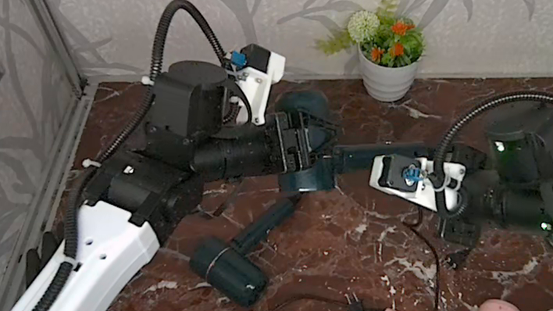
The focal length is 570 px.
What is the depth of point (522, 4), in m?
1.139
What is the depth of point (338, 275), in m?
0.951
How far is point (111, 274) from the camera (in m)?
0.469
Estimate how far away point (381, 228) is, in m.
1.008
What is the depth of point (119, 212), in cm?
49.1
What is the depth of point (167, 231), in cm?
52.6
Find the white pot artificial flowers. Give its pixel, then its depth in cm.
(390, 48), 107.0 cm
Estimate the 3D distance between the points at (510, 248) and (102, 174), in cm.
71.2
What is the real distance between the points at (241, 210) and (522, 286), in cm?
49.2
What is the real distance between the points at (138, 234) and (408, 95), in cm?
80.1
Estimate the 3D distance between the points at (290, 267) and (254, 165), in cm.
39.3
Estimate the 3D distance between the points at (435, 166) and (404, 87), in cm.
65.7
